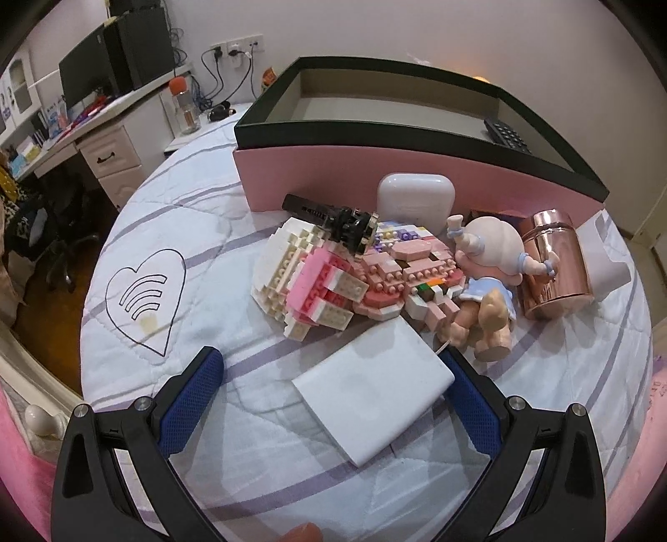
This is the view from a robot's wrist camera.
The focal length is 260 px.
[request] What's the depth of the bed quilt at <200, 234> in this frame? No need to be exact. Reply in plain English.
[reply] Maybe 145 millimetres.
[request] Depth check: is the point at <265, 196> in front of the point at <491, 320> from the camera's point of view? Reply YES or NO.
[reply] NO
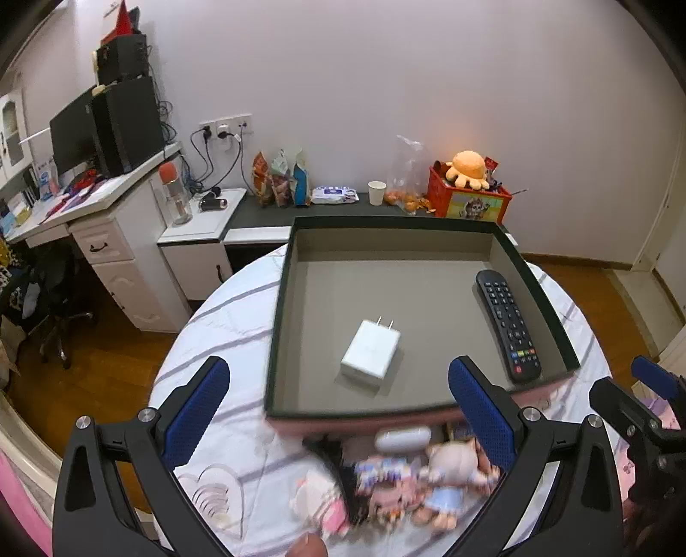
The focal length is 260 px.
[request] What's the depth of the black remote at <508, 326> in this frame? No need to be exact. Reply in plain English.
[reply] Maybe 246 millimetres.
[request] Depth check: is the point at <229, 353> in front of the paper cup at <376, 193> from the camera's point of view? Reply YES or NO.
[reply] YES
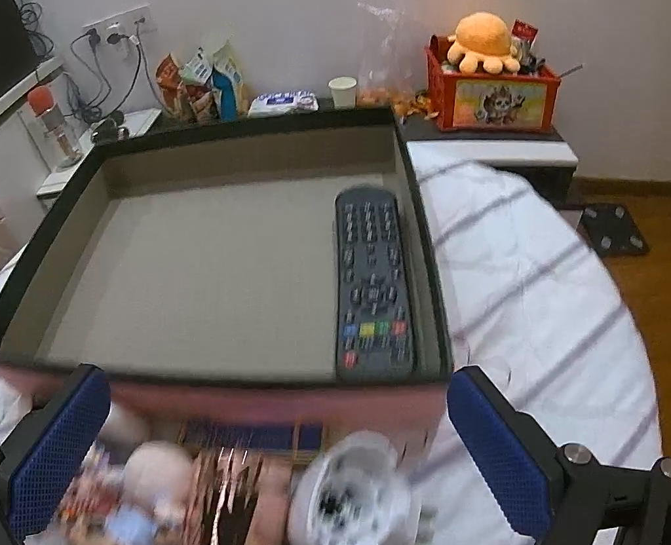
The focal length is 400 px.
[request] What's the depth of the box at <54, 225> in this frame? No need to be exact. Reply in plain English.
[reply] Maybe 268 millimetres.
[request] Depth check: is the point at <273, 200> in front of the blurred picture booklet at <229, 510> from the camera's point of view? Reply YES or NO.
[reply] NO
